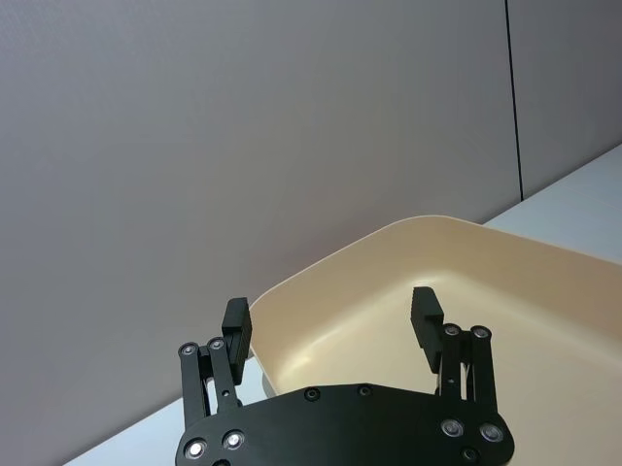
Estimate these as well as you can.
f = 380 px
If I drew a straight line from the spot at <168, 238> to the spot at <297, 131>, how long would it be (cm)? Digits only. 15.2
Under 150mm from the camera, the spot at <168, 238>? No.
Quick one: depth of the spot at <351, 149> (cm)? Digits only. 39.5
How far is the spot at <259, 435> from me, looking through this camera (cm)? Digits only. 11.3
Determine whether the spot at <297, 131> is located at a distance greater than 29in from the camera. No.
